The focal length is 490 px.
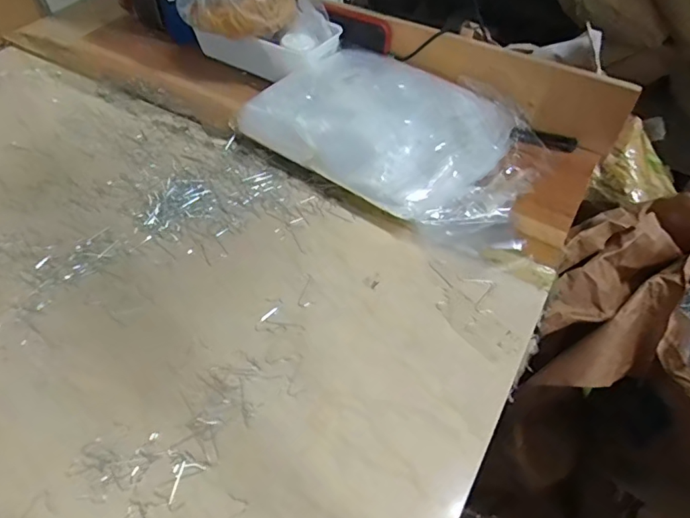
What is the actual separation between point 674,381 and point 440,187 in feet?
1.008

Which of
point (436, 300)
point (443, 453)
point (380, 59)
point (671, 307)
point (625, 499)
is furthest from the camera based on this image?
point (625, 499)

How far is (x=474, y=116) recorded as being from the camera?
0.514 meters

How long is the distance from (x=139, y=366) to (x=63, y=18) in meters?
0.621

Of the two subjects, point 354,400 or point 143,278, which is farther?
point 143,278

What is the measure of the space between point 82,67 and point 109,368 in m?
0.462

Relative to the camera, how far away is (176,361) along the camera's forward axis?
0.396 meters

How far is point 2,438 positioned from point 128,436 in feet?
0.297

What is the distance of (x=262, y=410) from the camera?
37.2 cm

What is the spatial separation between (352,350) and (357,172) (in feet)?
0.605

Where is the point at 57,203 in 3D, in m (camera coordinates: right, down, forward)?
(-0.294, -0.057, 0.499)

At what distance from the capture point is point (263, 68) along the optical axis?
0.634 metres

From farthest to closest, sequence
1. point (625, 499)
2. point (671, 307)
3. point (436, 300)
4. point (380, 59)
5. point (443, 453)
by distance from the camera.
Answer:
point (625, 499) → point (380, 59) → point (671, 307) → point (436, 300) → point (443, 453)

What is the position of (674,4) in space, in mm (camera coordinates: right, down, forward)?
(813, -629, 1196)

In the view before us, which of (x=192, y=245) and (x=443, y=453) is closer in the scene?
(x=443, y=453)

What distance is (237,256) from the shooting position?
466mm

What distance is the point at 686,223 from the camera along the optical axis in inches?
21.69

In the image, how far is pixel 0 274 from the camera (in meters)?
0.442

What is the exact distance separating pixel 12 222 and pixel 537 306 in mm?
509

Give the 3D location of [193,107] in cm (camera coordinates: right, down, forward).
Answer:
(-18.9, -18.9, 60.7)

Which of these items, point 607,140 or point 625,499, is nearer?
point 607,140

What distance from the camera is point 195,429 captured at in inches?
14.22

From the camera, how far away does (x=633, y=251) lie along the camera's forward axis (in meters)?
0.526
